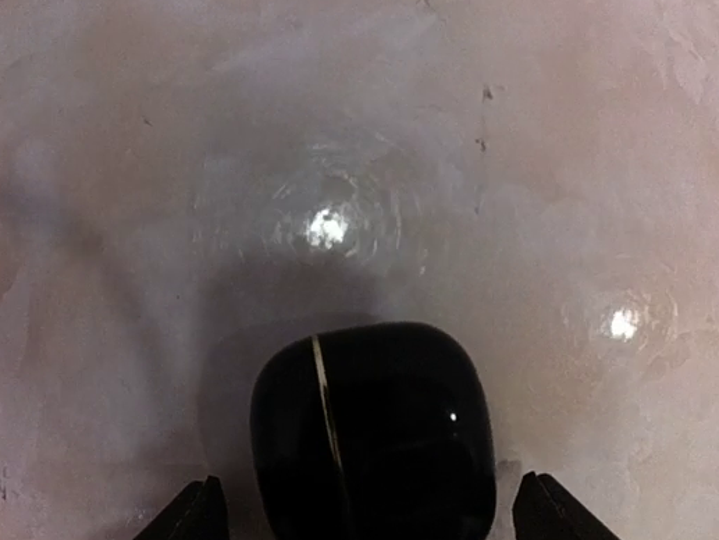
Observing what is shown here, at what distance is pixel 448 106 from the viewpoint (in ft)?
0.350

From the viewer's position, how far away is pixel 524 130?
0.108 meters

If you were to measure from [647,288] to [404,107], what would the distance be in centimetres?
7.6

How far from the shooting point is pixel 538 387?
0.349 ft

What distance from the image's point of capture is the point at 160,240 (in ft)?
0.326

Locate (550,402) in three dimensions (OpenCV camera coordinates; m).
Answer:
(0.044, 0.031, 0.106)

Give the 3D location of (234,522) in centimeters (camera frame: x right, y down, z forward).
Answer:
(-2.8, 5.7, 9.8)

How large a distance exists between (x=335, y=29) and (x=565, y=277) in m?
0.079

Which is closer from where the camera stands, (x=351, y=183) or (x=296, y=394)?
(x=296, y=394)

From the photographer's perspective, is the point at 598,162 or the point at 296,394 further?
the point at 598,162

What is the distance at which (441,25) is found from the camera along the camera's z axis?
0.108m

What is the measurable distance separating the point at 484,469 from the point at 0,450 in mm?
111

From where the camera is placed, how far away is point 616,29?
11.3 cm

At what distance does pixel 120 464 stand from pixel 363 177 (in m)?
0.084

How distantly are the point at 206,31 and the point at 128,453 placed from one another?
0.322 feet

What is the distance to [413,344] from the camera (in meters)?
0.086

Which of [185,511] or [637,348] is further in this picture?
[637,348]

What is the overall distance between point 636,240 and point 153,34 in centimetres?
12.9

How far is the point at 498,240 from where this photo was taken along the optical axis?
107 millimetres

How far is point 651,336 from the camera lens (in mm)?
110

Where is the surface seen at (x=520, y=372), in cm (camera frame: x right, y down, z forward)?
(3.7, 2.3, 10.6)
